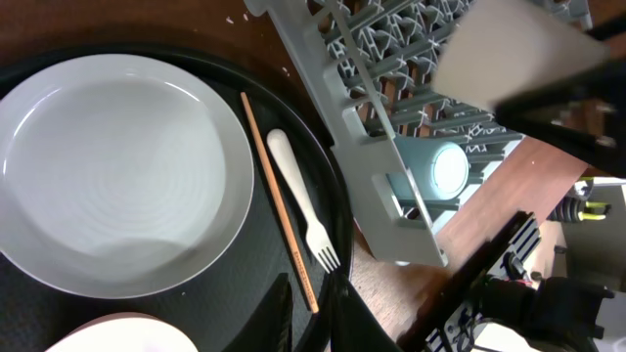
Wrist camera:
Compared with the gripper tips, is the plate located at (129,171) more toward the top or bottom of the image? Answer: top
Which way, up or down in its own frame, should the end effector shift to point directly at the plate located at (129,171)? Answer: down
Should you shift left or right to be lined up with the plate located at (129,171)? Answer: left
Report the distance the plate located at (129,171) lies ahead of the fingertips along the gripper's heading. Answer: 16.2 cm
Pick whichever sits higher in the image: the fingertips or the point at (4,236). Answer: the point at (4,236)
